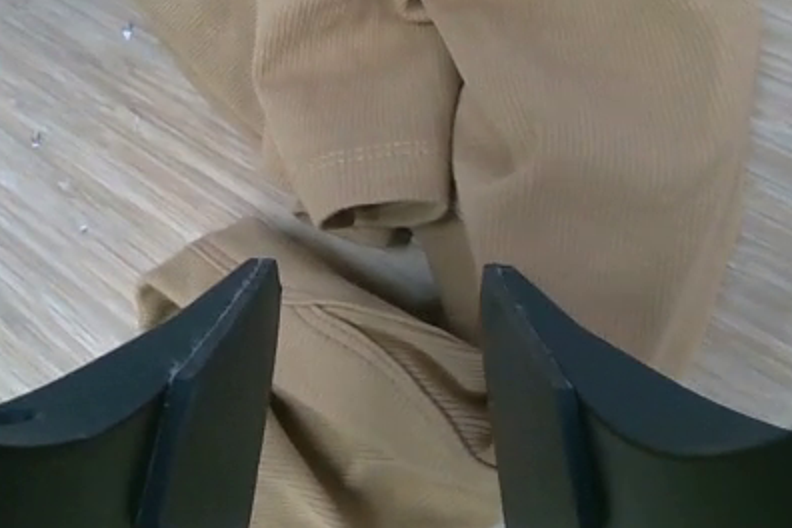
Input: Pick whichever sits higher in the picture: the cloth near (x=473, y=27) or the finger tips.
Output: The cloth near (x=473, y=27).
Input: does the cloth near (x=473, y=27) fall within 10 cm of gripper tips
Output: Yes.
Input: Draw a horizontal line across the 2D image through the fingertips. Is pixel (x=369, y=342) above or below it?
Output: Below.
